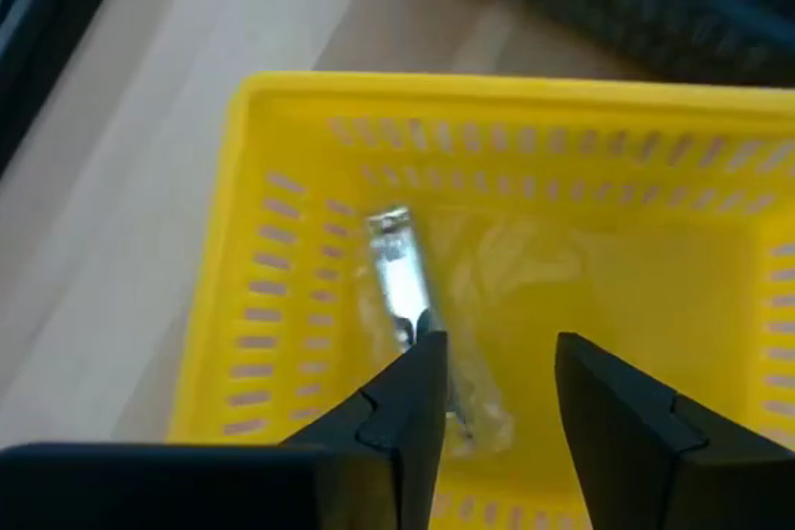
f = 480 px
Query: Which side of the image should the yellow basket @ (679, 221) move toward to become horizontally centred?
(A) right
(B) left
Result: B
Query: Is moving the gripper left a move away from the black basket @ (778, 43)?
(A) Yes
(B) No
Result: A
Query: To drag the yellow basket @ (679, 221) across to the black basket @ (778, 43), does it go up or down in the image?
(A) up
(B) down
Result: A
Query: Is 18 mm of forward travel enough to carry the fingertips beyond the point where they line up with the yellow basket @ (679, 221)?
(A) Yes
(B) No
Result: B
